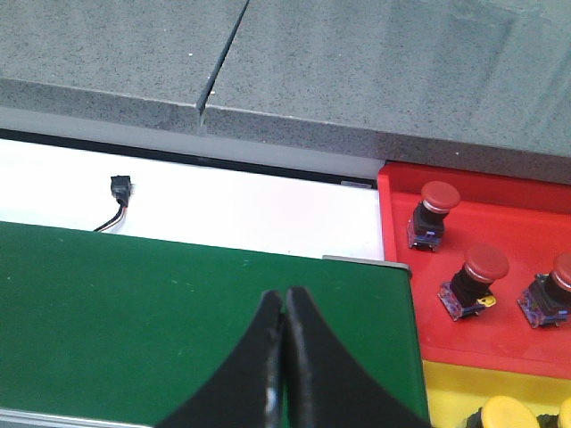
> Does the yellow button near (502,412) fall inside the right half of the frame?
yes
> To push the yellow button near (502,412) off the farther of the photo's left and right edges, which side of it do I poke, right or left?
right
